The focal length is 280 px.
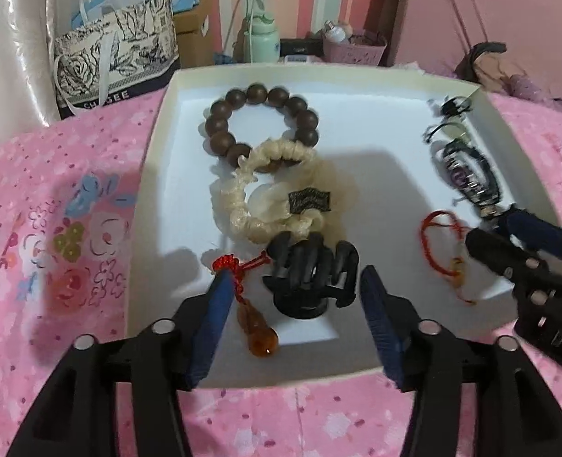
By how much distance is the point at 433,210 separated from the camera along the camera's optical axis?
7.77 inches

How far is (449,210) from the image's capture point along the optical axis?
0.20 m

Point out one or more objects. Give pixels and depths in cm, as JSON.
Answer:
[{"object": "shallow white box", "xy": [250, 374], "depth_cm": 14.2}, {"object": "printed tote bag", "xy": [117, 48], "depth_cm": 34.6}, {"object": "pink basket", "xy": [355, 48], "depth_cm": 70.8}, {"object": "pink board", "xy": [502, 12], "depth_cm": 52.9}, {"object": "green bottle", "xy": [261, 41], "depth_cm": 68.5}, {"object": "cream scrunchie", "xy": [245, 204], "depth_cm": 17.1}]

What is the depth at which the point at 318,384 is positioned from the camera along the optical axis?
0.14 meters

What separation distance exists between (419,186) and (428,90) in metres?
0.13

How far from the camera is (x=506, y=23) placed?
0.56 metres

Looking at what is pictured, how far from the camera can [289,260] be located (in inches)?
4.94

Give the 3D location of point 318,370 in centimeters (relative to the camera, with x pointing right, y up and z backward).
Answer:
(2.0, -8.0, -14.5)

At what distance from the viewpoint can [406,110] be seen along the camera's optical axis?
24.8 cm

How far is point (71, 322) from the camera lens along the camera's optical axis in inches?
5.61

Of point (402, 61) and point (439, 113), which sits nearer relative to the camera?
point (439, 113)

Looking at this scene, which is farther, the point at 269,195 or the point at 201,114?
the point at 201,114

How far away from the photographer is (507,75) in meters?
0.62

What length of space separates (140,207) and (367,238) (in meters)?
0.15

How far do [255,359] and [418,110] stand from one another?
26.9 centimetres

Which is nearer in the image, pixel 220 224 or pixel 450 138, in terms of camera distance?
pixel 220 224

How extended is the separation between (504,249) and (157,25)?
1.777ft

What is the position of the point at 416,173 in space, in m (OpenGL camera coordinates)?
(0.112, 0.044, -0.213)
